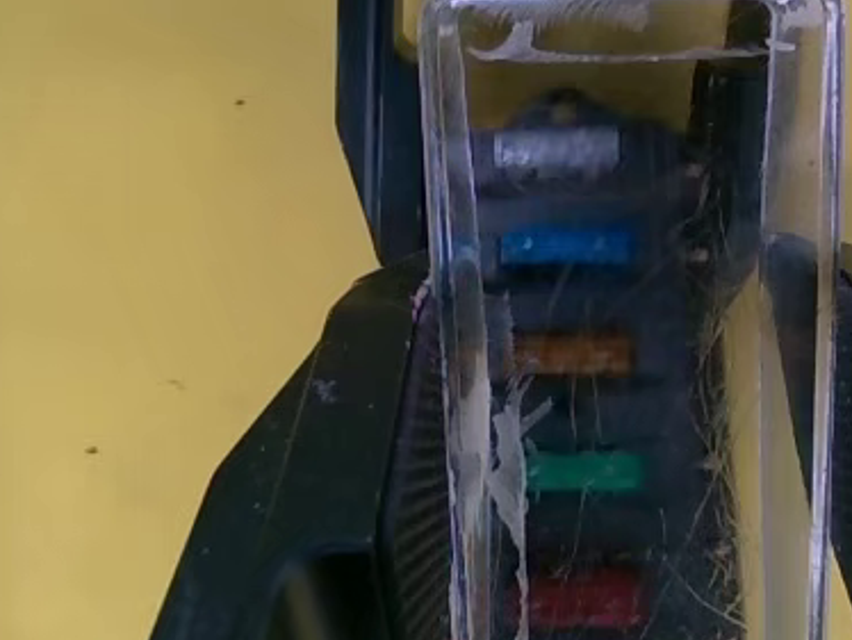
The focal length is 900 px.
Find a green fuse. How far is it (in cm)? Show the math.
Location: (547, 470)
Edges: (527, 473), (641, 473)
Size in the image = 641 - 527 = 114 px
True size ≈ 1.2 cm
Distance from the camera = focal length * true size / size in the image = 900 * 1.2 / 114 = 9.5 cm
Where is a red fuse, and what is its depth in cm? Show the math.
Location: (602, 600)
Edges: (529, 601), (640, 598)
Size in the image = sqrt((640 - 529)^2 + (601 - 598)^2) = 111 px
True size ≈ 1.2 cm
Distance from the camera = focal length * true size / size in the image = 900 * 1.2 / 111 = 9.7 cm
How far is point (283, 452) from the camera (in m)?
0.065
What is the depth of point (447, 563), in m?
0.080
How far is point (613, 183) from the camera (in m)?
0.097
